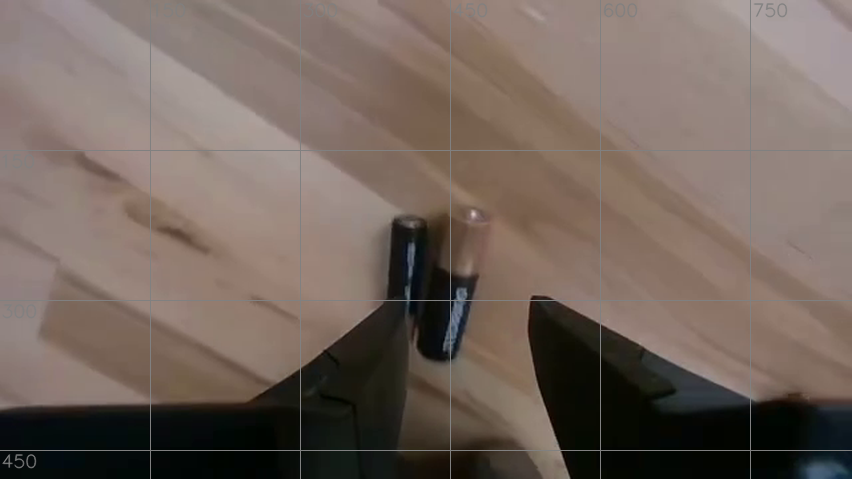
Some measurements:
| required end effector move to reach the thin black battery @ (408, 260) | Left by 0.7 inches, up by 0.2 inches, forward by 1.0 inches |
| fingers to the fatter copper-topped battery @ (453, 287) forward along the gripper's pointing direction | 0.8 inches |
